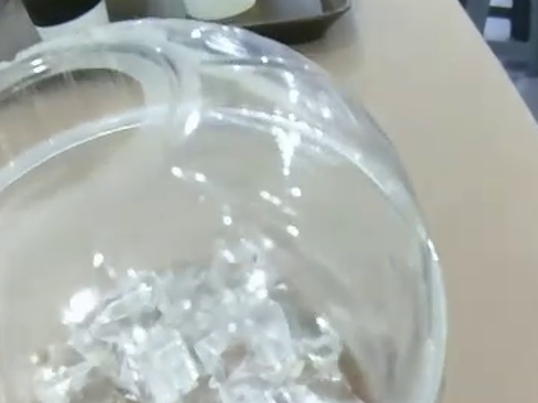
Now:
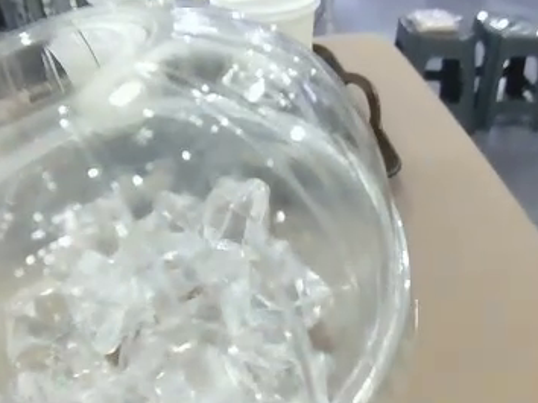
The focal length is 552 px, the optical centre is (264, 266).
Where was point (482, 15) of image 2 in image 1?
out of view
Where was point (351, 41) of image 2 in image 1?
out of view
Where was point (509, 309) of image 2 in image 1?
[449, 169]
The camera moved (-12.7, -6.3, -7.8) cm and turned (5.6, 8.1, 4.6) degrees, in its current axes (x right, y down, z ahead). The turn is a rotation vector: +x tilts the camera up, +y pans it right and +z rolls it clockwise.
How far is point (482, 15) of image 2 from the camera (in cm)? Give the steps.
Same point in image 1: out of view, so can't triangulate
Depth by eye ≈ 191.3 cm
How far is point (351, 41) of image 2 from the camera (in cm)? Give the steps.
Same point in image 1: out of view, so can't triangulate
Depth by eye ≈ 71.2 cm
